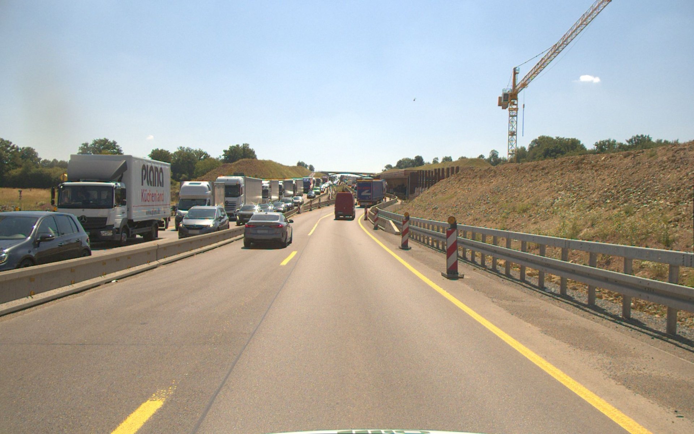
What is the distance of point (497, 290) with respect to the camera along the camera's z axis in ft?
41.1

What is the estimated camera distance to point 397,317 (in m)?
8.79

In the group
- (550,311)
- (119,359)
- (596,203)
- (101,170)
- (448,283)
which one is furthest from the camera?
(596,203)

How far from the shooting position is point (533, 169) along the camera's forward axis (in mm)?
42177

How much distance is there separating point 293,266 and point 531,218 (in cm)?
1711

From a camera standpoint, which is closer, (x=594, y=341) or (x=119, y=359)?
(x=119, y=359)

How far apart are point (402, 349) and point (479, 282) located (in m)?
7.54

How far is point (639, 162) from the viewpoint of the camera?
26980 mm

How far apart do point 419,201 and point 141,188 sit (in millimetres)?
44842

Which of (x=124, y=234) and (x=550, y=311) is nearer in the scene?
(x=550, y=311)

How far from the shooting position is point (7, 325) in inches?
311

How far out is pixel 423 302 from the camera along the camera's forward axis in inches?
416

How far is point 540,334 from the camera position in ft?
26.1

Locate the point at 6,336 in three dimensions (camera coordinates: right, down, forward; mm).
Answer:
(-4339, 1468, 7310)

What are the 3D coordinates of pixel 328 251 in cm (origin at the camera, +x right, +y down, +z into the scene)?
(-94, 142, 2268)

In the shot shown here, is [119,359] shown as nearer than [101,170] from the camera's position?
Yes

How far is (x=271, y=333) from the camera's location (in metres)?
7.56

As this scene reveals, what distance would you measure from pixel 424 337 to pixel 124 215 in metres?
19.5

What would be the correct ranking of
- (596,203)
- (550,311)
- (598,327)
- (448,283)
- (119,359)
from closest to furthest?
1. (119,359)
2. (598,327)
3. (550,311)
4. (448,283)
5. (596,203)

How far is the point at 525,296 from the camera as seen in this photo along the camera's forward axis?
461 inches

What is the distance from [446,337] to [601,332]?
7.71ft

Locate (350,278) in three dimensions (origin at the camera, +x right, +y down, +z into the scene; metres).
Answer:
(-0.07, 1.49, 14.05)

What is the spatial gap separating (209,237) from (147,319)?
14.4m
